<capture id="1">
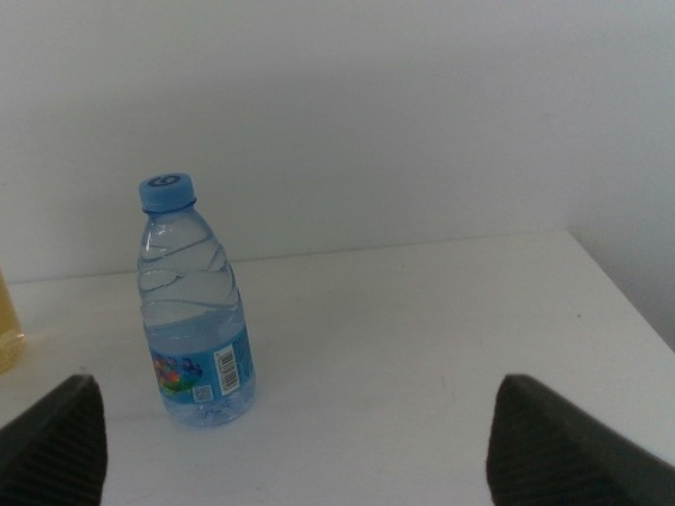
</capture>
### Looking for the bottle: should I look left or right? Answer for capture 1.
left

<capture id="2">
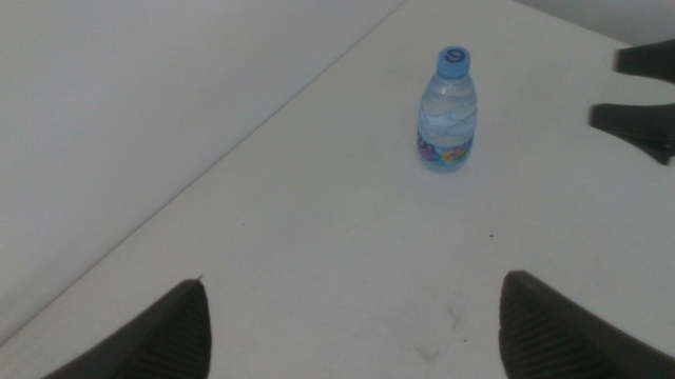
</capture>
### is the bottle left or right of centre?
right

